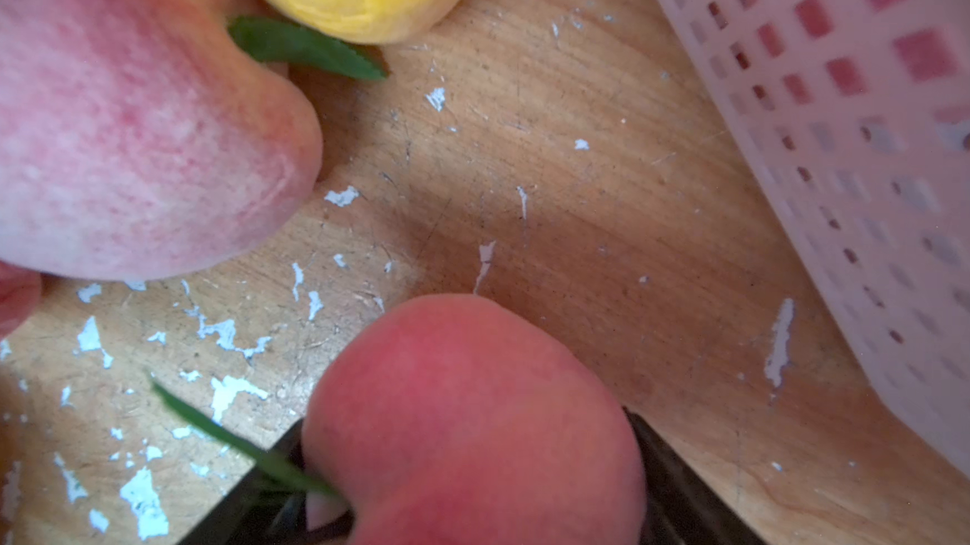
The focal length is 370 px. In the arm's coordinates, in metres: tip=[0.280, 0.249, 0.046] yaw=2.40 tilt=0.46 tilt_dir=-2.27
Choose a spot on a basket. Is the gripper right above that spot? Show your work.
Basket: pixel (837, 8)
Where the gripper would land: (473, 382)
Error right in the image ≈ 0.060 m
Error up in the image ≈ 0.084 m
Image right, in the arm's axes = (cos(yaw), sin(yaw)) = (cos(2.40), sin(2.40)) = (-0.737, 0.675)
Image up, in the arm's axes = (-sin(yaw), cos(yaw)) = (-0.675, -0.737)
Move = error right · image right + error up · image up = 0.060 · (-0.737, 0.675) + 0.084 · (-0.675, -0.737) = (-0.101, -0.021) m
Target = tip + move = (0.280, 0.249) + (-0.101, -0.021) = (0.179, 0.228) m
Length of the move = √((-0.101)² + (-0.021)²) = 0.103 m
Lined up (within 0.02 m)? 0.103 ≥ 0.02, so no
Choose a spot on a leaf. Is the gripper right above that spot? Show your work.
Leaf: pixel (274, 40)
Where the gripper would land: (473, 382)
Error right in the image ≈ -0.049 m
Error up in the image ≈ 0.092 m
Image right, in the arm's axes = (cos(yaw), sin(yaw)) = (cos(2.40), sin(2.40)) = (-0.737, 0.675)
Image up, in the arm's axes = (-sin(yaw), cos(yaw)) = (-0.675, -0.737)
Move = error right · image right + error up · image up = -0.049 · (-0.737, 0.675) + 0.092 · (-0.675, -0.737) = (-0.026, -0.101) m
Target = tip + move = (0.280, 0.249) + (-0.026, -0.101) = (0.254, 0.148) m
Length of the move = √((-0.026)² + (-0.101)²) = 0.104 m
Lined up (within 0.02 m)? 0.104 ≥ 0.02, so no
